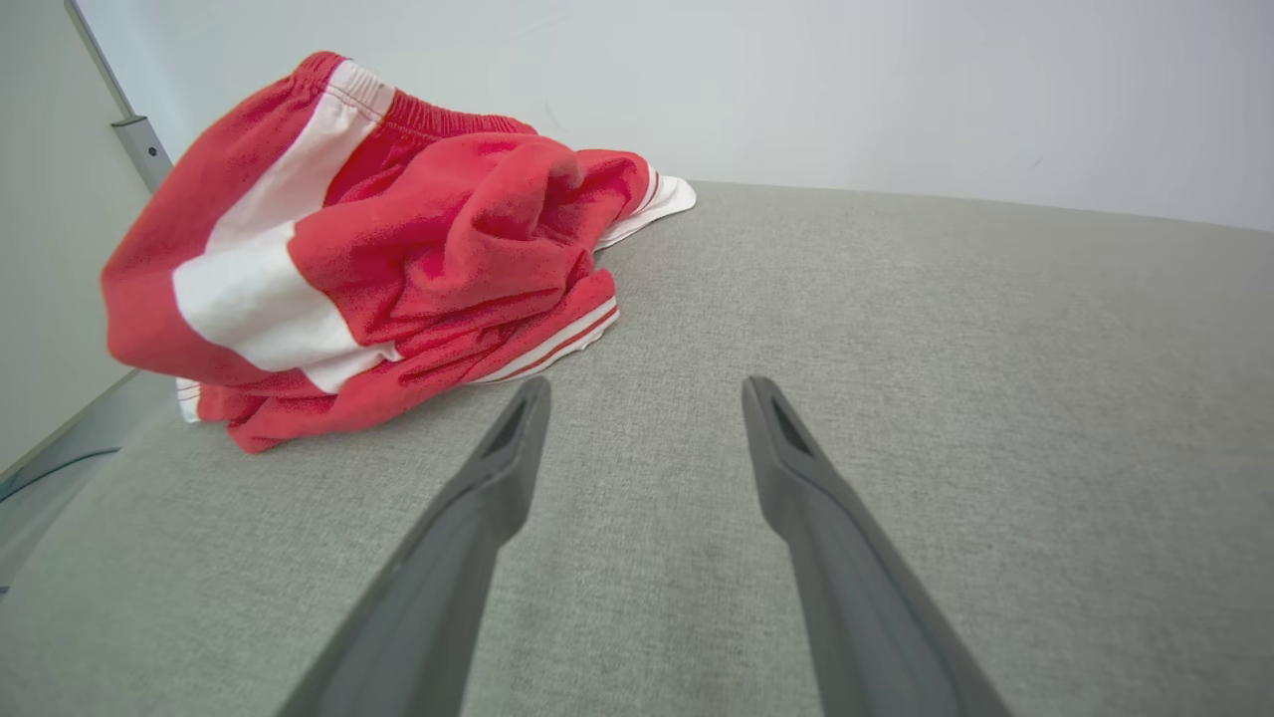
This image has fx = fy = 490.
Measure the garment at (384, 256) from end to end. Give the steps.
Physical size ≈ 19.3 cm
Edge pixels: (251, 452), (480, 116)
Size in pixels = √((480 − 251)² + (452 − 116)²) = 407 px
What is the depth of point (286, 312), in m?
0.17
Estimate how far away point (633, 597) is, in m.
0.16
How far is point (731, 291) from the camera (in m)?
0.27
